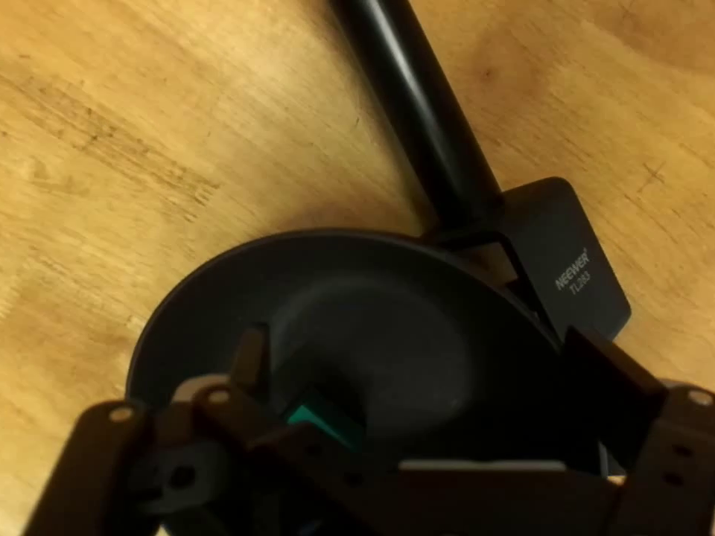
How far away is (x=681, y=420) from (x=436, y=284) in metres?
0.11

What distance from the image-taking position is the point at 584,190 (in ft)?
0.87

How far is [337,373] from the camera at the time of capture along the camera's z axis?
0.780 ft

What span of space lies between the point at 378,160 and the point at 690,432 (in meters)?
0.18

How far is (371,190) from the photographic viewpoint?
25.4cm

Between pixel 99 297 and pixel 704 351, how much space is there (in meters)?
0.29

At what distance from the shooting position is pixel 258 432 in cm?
10.0

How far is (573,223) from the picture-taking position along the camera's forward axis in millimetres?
217

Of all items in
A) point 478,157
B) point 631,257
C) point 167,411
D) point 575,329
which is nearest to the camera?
point 167,411

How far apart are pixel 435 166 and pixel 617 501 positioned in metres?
0.15

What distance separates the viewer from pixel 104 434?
9.7 cm

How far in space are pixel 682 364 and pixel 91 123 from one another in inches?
11.99

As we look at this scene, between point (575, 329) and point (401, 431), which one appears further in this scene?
point (401, 431)

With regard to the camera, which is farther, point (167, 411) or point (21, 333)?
point (21, 333)

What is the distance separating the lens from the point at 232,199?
24.8cm

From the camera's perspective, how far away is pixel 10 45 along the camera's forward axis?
22.9 cm

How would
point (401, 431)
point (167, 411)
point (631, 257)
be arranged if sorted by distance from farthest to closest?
point (631, 257)
point (401, 431)
point (167, 411)

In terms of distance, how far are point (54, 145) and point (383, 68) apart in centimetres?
15.0

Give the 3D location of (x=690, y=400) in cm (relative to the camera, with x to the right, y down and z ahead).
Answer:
(7.0, 2.8, 12.0)

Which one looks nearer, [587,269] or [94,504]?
[94,504]

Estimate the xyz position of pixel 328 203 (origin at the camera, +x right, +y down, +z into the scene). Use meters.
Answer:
(-0.014, -0.030, 0.253)

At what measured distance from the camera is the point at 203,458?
0.11m

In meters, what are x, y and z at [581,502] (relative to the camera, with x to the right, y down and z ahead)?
(0.036, 0.038, 0.091)
